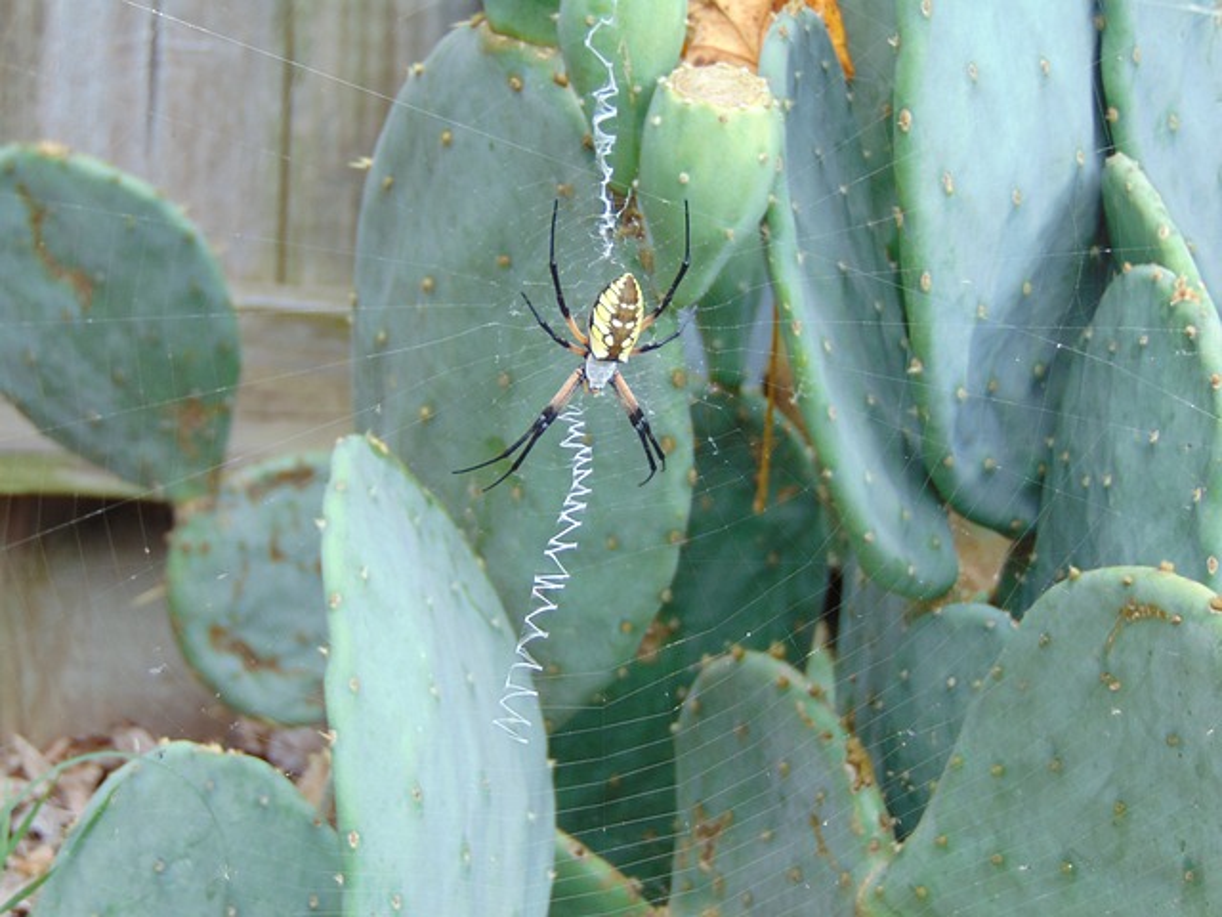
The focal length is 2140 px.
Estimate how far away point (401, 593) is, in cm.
36.0
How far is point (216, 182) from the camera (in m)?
0.556
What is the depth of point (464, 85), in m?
0.414
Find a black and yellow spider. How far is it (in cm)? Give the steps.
Location: (600, 354)
Endpoints: (489, 488), (684, 201)
Apparent size = sqrt((684 - 489)^2 + (488 - 201)^2) = 347 px
Real size ≈ 7.0 cm
Distance from the camera = focal length * real size / apparent size = 2140 * 7.0 / 347 = 43.2 cm
